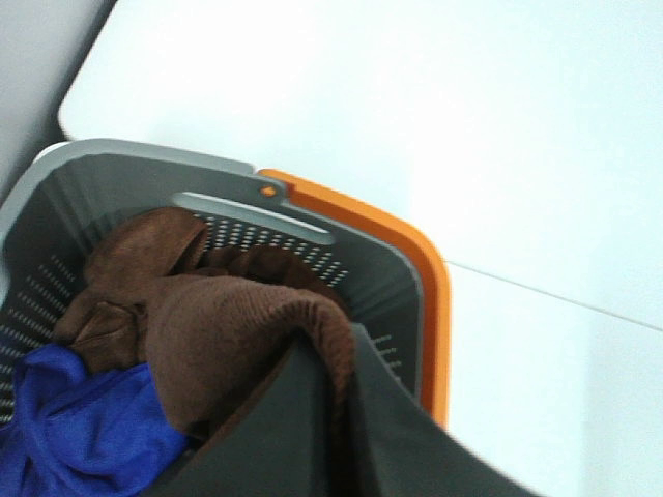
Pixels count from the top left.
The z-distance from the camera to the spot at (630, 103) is 0.71 m.
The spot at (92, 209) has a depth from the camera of 0.35 m.
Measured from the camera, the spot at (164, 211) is 0.36 m away.
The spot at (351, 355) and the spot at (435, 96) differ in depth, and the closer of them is the spot at (351, 355).
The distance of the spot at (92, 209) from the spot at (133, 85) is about 0.22 m.
